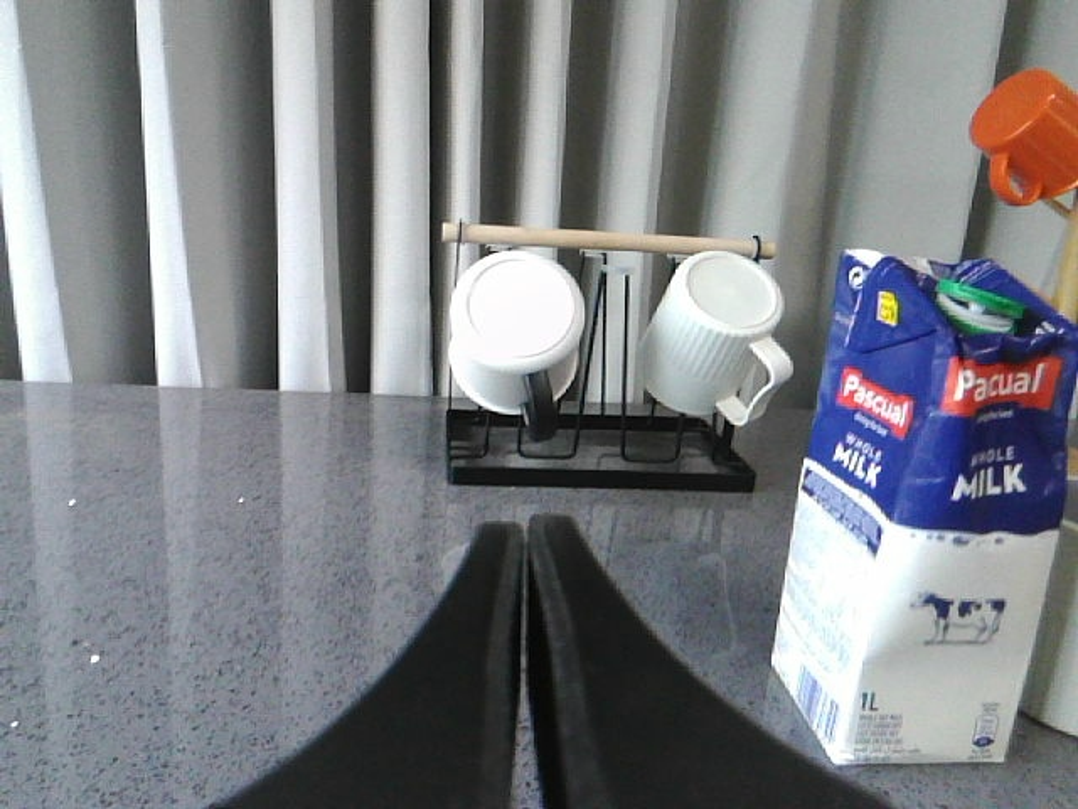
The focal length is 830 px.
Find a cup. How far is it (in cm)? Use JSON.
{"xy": [704, 341], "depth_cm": 54.0}
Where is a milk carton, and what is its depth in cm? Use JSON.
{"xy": [933, 472], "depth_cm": 28.7}
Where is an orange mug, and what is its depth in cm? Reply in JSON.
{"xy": [1023, 125], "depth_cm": 57.6}
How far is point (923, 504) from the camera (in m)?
0.29
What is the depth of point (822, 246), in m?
0.80
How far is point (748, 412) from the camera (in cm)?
56.1
